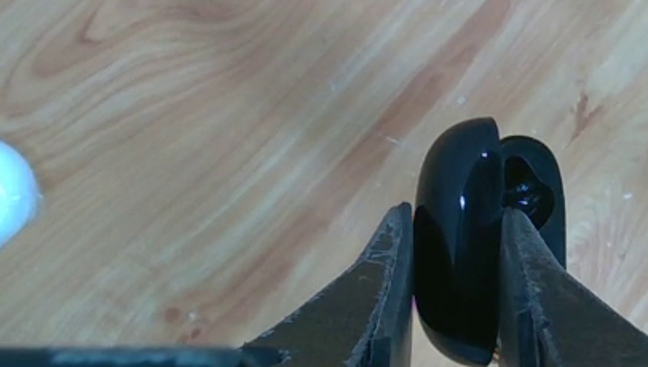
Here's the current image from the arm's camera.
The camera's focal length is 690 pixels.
how much farther the surface at 535,15 is than the surface at 431,323 = 17 centimeters.
closer to viewer the surface at 509,351 vs the surface at 525,32 = The surface at 509,351.
the surface at 584,3 depth from viewpoint = 31 centimeters.
the surface at 230,208 camera range = 29 centimeters.
distance camera to the surface at 37,303 = 28 centimeters.
direct distance the surface at 37,303–the surface at 535,15 = 23 centimeters.
